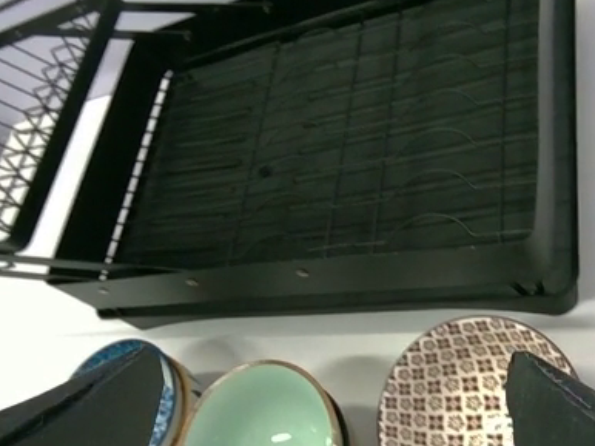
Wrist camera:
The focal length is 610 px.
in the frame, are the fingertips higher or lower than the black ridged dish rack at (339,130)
Lower.
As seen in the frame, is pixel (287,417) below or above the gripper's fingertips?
Below.
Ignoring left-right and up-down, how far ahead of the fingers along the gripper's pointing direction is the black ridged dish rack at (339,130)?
369 mm.
